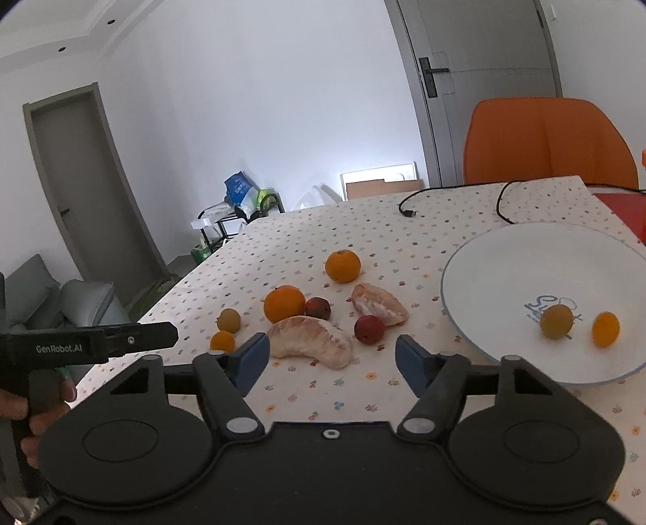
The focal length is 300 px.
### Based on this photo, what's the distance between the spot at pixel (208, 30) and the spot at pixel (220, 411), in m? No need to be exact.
Around 2.34 m

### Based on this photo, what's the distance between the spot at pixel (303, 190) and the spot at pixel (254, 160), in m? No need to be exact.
Around 0.41 m

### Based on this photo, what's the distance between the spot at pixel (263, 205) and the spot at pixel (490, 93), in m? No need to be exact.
Around 1.53 m

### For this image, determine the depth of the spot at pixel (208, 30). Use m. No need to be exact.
Around 1.48 m

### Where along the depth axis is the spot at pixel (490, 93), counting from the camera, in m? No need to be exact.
Around 1.25 m

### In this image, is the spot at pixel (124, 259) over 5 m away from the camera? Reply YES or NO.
NO

